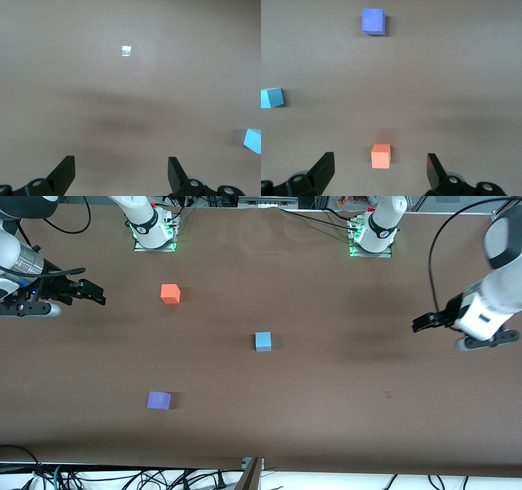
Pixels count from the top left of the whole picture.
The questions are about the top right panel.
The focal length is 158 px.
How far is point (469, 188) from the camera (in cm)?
10.4
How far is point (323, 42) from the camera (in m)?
0.532
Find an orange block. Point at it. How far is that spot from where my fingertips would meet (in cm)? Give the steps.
Where the fingertips would meet: at (382, 156), depth: about 16.4 cm
Orange block: at (381, 156), depth: about 54.8 cm
Forward = object depth - fingertip depth = 54.8 - 16.4 = 38.4 cm
Right of the fingertips: about -2.8 cm
Down from the fingertips: about 14.2 cm
Straight-line distance = sqrt(forward^2 + right^2 + down^2) = sqrt(38.4^2 + (-2.8)^2 + 14.2^2) = 41.0 cm
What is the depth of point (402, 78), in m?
0.541
